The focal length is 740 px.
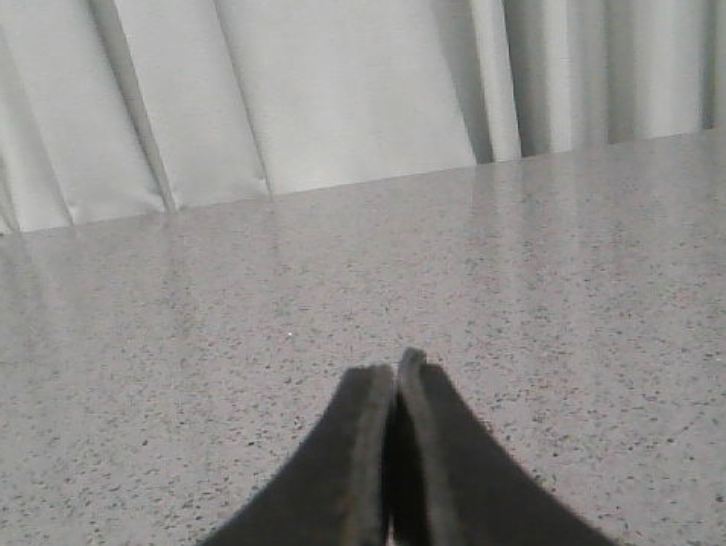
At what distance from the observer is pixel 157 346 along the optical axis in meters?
0.414

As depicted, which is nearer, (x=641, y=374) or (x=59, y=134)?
(x=641, y=374)

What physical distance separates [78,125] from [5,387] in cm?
32.3

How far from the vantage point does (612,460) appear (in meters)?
0.263

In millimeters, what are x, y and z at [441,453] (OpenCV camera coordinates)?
(9, 21, 89)

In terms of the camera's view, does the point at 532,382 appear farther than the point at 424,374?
Yes

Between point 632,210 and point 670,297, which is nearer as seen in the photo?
point 670,297

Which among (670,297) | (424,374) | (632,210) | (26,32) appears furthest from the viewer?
(26,32)

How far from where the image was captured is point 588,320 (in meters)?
0.363

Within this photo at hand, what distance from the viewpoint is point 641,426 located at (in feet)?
0.911

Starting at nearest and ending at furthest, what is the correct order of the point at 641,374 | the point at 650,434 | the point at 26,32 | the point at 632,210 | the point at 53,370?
the point at 650,434
the point at 641,374
the point at 53,370
the point at 632,210
the point at 26,32

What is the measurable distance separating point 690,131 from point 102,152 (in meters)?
0.539

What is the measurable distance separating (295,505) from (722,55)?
74.8 cm

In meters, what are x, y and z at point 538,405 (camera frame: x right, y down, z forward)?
(0.071, 0.053, 0.301)

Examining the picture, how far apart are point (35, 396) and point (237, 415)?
0.390ft

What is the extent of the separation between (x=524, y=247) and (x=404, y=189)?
7.67 inches

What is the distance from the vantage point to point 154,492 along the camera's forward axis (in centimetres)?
28.9

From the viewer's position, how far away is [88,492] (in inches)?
11.70

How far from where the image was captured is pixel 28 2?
613mm

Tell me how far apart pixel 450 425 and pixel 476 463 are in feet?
0.037

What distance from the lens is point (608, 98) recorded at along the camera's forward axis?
2.314ft

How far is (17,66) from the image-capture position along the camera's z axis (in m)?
0.635

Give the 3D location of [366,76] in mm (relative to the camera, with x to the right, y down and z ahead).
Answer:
(3, -173, 651)
